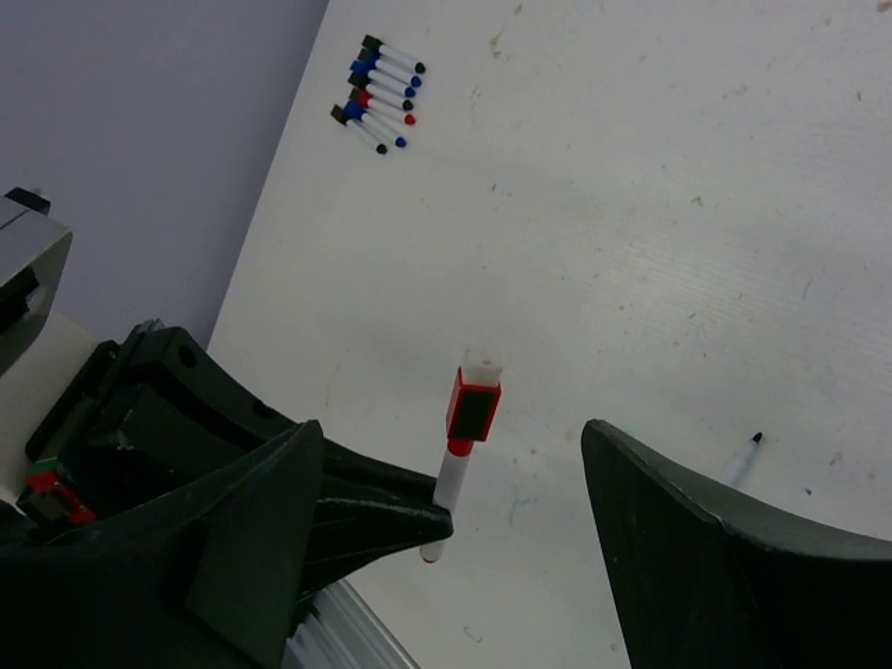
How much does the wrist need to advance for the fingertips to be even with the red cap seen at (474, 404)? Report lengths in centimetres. 1.1 centimetres
